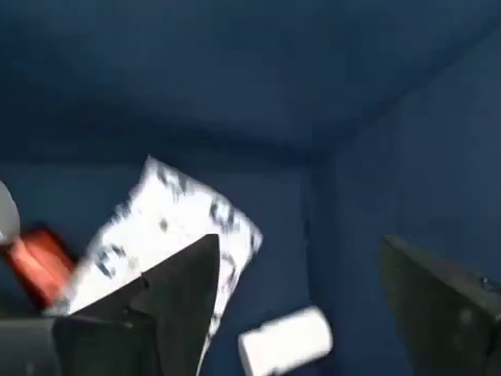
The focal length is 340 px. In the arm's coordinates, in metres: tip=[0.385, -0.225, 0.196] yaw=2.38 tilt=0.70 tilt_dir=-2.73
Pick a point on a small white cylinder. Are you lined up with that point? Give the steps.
Small white cylinder: pixel (284, 339)
Spot straight below the gripper: (207, 269)
Gap right in the image ~ 0.057 m
Gap up in the image ~ -0.053 m
Image right, in the arm's axes = (cos(yaw), sin(yaw)) = (cos(2.38), sin(2.38)) = (-0.724, 0.690)
Image up, in the arm's axes = (-sin(yaw), cos(yaw)) = (-0.690, -0.724)
Move = gap right * image right + gap up * image up = 0.057 * (-0.724, 0.690) + (-0.053) * (-0.690, -0.724) = (-0.005, 0.078) m
Goal = tip + move = (0.385, -0.225) + (-0.005, 0.078) = (0.380, -0.147) m
Distance to move = sqrt((-0.005)**2 + 0.078**2) = 0.078 m
Lined up (within 0.02 m)? 0.078 >= 0.02, so no
